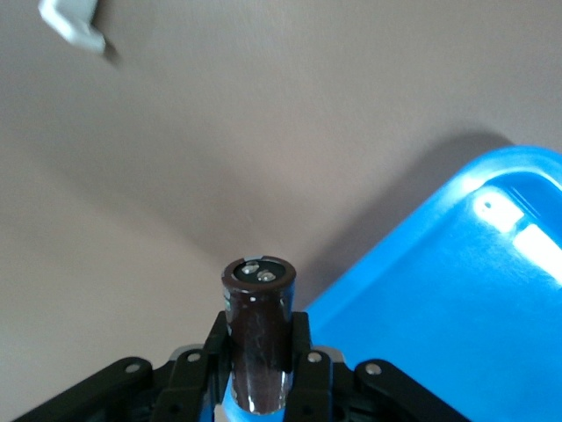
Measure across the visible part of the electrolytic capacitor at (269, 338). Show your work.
Real size ≈ 2.4 cm
Edges: (231, 338), (291, 338)
Apparent size = 291 - 231 = 60 px
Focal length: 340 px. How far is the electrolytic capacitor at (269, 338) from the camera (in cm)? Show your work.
Depth = focal length * real size / apparent size = 340 * 2.4 / 60 = 13.6 cm
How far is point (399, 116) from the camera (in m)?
0.196
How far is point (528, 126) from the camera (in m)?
0.187
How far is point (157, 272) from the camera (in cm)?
25.1
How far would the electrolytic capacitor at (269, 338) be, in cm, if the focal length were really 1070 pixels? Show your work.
Depth = focal length * real size / apparent size = 1070 * 2.4 / 60 = 42.8 cm
